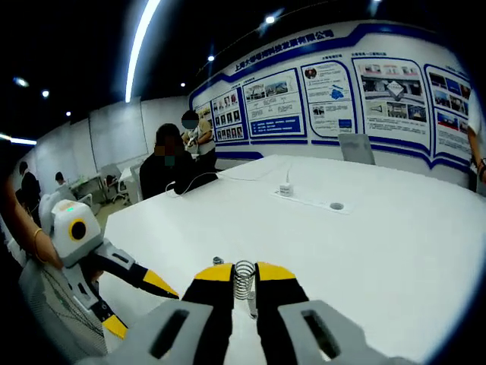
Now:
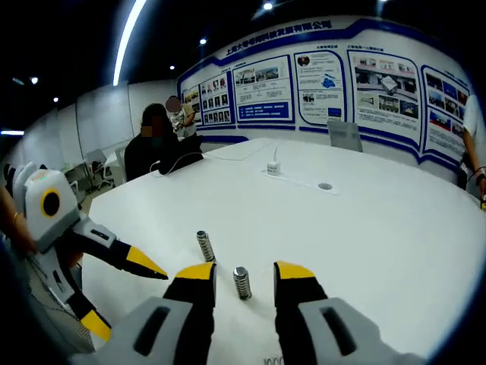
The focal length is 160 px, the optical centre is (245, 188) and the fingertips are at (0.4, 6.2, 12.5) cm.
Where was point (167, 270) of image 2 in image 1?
[179, 291]
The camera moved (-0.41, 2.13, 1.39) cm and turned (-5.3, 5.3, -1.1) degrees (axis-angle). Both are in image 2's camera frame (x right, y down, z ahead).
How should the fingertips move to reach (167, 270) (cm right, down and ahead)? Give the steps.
In image 1: (179, 291)
Lens distortion: too large to triangulate
Depth ≈ 20.2 cm
Right of the camera ≈ -12.1 cm
Down from the camera ≈ 12.7 cm
From the fingertips = (right, down, depth) − fingertips = (-12.1, 12.7, 20.2) − (0.4, 6.2, 12.5) = (-12.5, 6.5, 7.7) cm
Between the fingers? no
